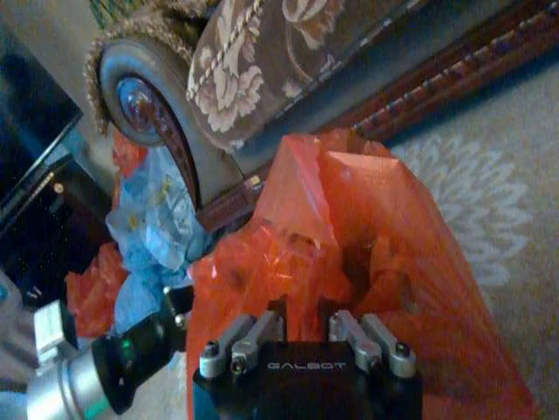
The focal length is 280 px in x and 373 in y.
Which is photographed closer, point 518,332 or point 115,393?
point 115,393

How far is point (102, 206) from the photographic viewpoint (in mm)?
1911

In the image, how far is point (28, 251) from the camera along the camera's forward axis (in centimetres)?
168.8

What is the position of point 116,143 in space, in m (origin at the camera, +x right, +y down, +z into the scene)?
(-0.818, -0.266, 1.391)

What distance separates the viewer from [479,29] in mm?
517

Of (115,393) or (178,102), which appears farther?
(178,102)

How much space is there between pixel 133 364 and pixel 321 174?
9.99 inches

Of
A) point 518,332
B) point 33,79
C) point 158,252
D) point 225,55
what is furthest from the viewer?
point 33,79

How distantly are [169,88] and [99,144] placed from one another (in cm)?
164.1

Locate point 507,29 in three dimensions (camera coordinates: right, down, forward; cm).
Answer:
(39.9, -24.9, 50.1)

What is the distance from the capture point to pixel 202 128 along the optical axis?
2.371 feet

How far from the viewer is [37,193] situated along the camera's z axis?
1679 millimetres

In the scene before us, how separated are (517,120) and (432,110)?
0.151 m

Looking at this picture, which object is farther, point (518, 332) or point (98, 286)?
point (98, 286)

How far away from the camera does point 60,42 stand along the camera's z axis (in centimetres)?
186.6

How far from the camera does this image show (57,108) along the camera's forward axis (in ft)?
5.914

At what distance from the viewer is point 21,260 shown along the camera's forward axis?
1.669m

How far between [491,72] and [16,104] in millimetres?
2326

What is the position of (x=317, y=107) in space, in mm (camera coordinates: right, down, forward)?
(84, -197, 687)

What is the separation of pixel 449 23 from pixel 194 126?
63.8 centimetres

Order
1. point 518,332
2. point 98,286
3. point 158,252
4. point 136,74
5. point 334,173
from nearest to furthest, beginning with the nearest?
point 334,173, point 518,332, point 136,74, point 158,252, point 98,286

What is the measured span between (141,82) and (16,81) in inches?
60.30

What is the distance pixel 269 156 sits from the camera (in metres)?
0.802
